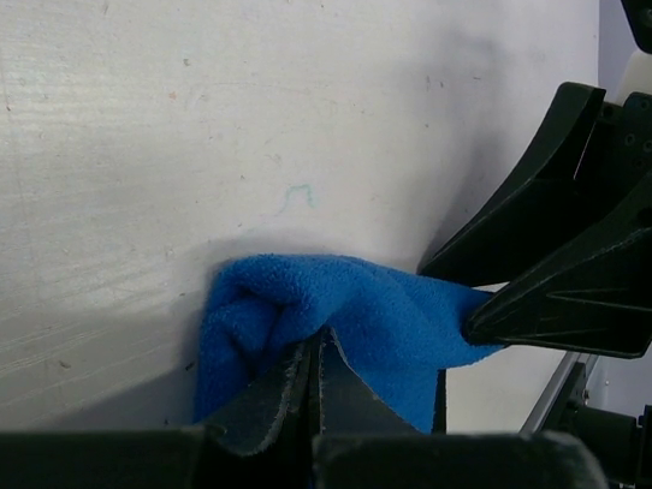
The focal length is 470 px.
(1) Find the distance between the surface at (x=233, y=25) and the camera.
[1] 13 centimeters
[2] 6 centimeters
Solution: [1] 13 centimeters
(2) If you stretched a string from the surface at (x=393, y=207) straight to the surface at (x=351, y=165), how long would it be?
[1] 4 centimeters
[2] 5 centimeters
Solution: [1] 4 centimeters
(3) is the camera less than 10 centimeters away from the surface at (x=351, y=165)
[1] No
[2] Yes
Solution: [1] No
(4) Estimate how far from the lens the surface at (x=393, y=207) is.
[1] 11 centimeters
[2] 20 centimeters
Solution: [2] 20 centimeters
(5) how far between the surface at (x=344, y=202) and the surface at (x=184, y=196)
[1] 15 centimeters
[2] 7 centimeters
[3] 3 centimeters
[4] 32 centimeters
Solution: [2] 7 centimeters
(6) Distance of the surface at (x=101, y=45) relative to the surface at (x=529, y=413)?
[1] 42 centimeters
[2] 74 centimeters
[3] 24 centimeters
[4] 131 centimeters
Solution: [1] 42 centimeters
